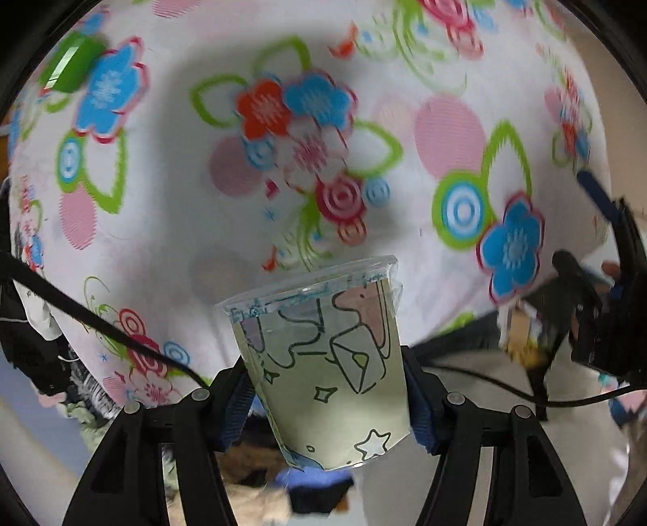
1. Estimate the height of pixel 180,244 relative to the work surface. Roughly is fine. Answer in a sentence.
It's 0 cm up.
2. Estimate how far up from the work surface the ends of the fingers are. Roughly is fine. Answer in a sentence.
The tips are 4 cm up.
